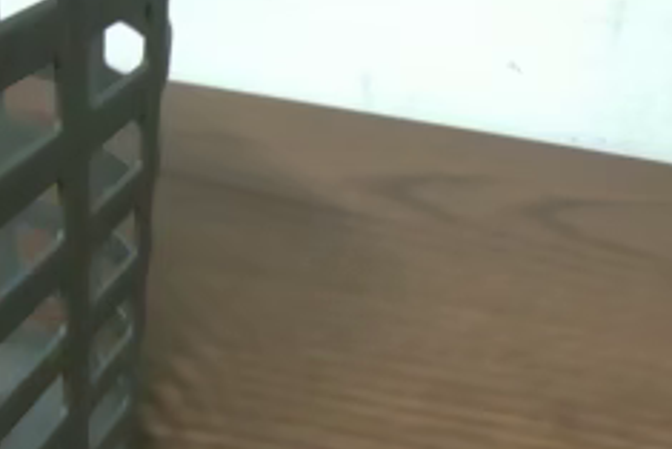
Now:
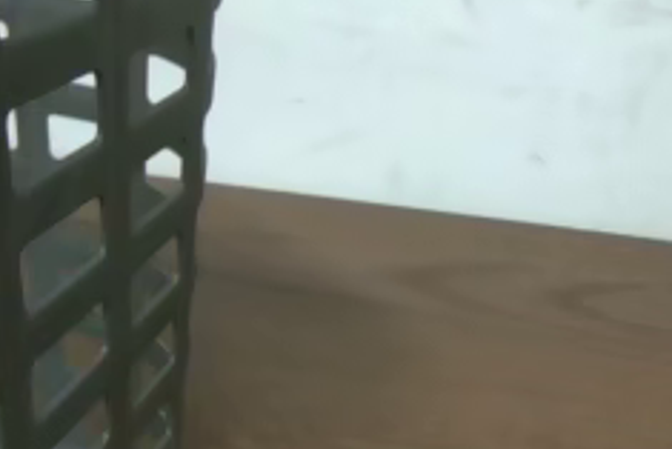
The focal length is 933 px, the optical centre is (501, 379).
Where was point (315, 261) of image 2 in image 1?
[283, 167]
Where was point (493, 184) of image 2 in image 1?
[469, 94]
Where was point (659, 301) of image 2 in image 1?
[635, 221]
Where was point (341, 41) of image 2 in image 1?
out of view
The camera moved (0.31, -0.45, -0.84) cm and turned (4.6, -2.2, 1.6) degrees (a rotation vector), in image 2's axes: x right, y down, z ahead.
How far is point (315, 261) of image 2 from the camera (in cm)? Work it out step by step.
Same point in image 1: (283, 167)
Lens distortion: small
Without the rotation = (283, 167) rotated by (-4.6, 2.2, -1.6) degrees = (319, 251)
Shift in y = 251 - 261 = -10 px
Pixels from centre = 251 - 379 = -128 px
Depth = (focal length * move down - pixels from centre * move ahead) / shift = (933 * (-0.45) - (-128) * (-0.84)) / (-10) = (-419.85 - 107.52) / (-10) = -527.37 / (-10) = 52.7 cm
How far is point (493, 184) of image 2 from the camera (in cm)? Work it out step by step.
Same point in image 1: (469, 94)
Lens distortion: small
Without the rotation = (469, 94) rotated by (-4.6, 2.2, -1.6) degrees = (498, 175)
Shift in y = 175 - 184 = -9 px, too small to triangulate
Depth by eye: about 59.8 cm
